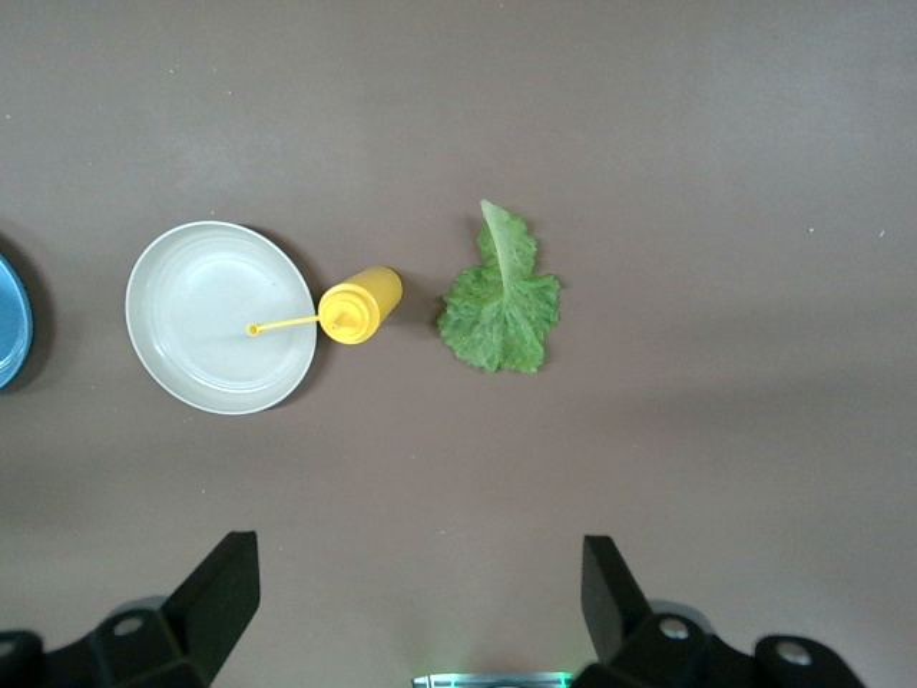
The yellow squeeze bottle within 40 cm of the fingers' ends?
Yes
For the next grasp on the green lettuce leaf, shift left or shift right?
right
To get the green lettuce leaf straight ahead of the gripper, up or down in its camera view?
up
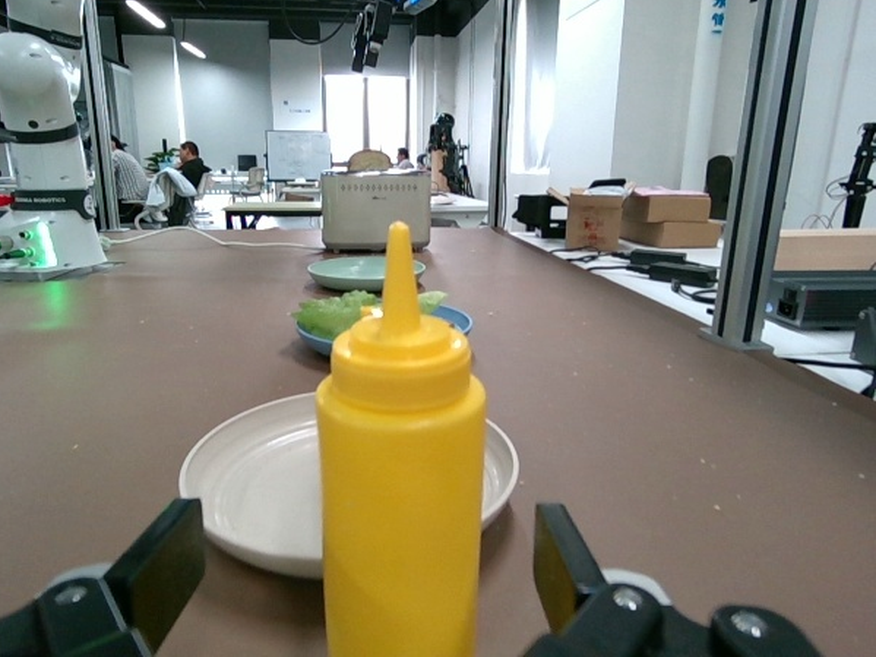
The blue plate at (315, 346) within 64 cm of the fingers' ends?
Yes
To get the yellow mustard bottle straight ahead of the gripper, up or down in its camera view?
up
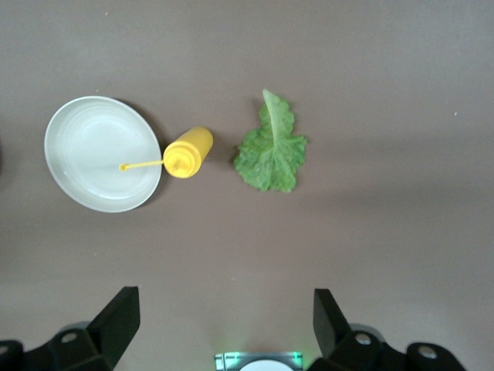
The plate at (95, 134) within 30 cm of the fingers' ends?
No
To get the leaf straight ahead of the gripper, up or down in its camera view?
up
